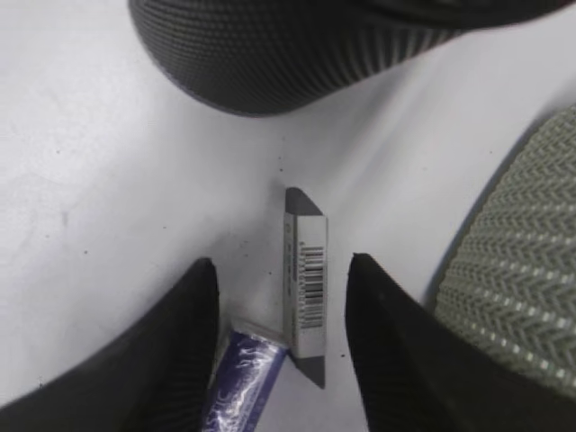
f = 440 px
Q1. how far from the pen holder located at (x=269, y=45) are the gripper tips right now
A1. ~70 millimeters

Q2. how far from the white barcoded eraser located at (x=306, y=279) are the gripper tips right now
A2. ~22 millimeters

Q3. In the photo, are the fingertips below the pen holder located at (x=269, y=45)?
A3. yes

